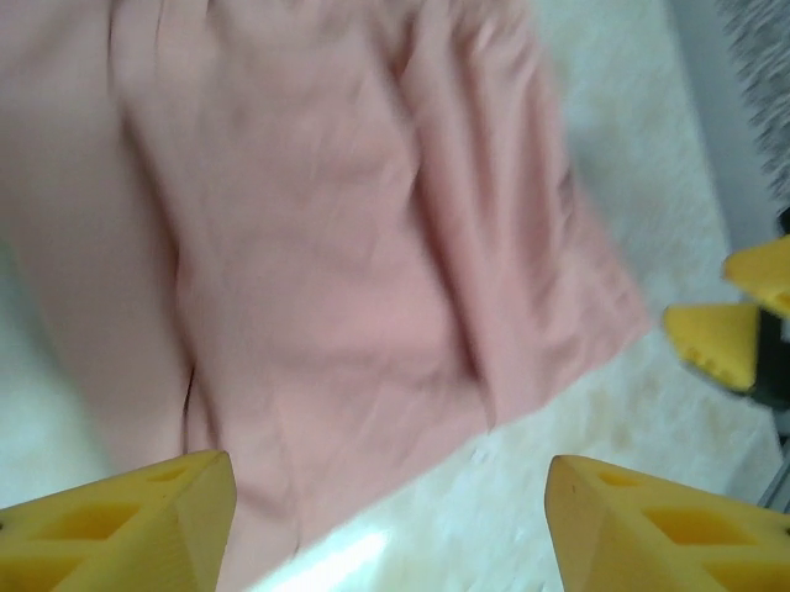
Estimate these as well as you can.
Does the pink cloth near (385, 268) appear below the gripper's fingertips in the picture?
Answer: No
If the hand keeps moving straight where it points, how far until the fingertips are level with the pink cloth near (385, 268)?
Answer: 12.3 centimeters
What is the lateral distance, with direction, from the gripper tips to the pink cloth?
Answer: Left 0.2 centimeters
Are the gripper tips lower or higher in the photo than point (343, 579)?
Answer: Higher
